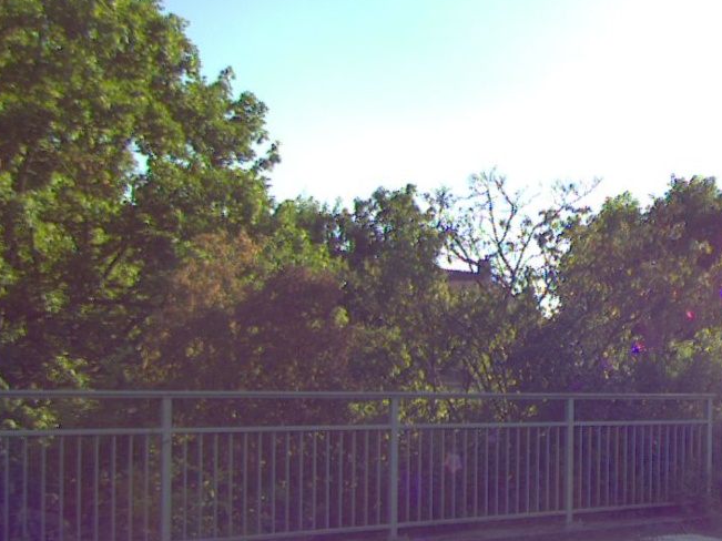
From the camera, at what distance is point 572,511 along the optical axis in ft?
35.8

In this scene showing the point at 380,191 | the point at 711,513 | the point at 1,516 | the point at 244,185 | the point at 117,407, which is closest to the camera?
the point at 1,516

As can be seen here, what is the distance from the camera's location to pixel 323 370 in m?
11.1

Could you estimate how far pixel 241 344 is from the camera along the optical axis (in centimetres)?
1048

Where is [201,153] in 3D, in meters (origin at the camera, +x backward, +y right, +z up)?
(-17.40, -2.31, 1.65)

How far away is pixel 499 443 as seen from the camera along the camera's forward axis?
12.3 m

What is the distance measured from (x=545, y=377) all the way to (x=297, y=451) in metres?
3.21

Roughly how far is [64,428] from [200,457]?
4.23ft

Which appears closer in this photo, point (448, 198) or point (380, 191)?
point (448, 198)

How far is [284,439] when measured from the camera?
10.8 meters

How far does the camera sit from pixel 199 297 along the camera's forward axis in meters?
11.2

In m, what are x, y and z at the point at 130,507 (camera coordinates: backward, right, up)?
(-8.92, -1.80, -1.81)

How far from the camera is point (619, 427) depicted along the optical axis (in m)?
11.6

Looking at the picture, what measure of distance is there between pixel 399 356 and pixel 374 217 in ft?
99.9

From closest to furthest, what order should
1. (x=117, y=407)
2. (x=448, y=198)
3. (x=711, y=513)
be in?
(x=117, y=407) < (x=711, y=513) < (x=448, y=198)

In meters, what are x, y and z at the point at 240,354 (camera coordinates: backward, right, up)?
(-10.58, -1.10, -0.77)

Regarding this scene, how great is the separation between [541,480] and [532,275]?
282 centimetres

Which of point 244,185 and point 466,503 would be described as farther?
point 244,185

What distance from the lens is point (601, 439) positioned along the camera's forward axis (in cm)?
1148

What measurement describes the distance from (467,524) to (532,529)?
1.97 meters

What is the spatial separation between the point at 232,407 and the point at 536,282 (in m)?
4.28

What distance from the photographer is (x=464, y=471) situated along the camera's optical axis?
1117cm
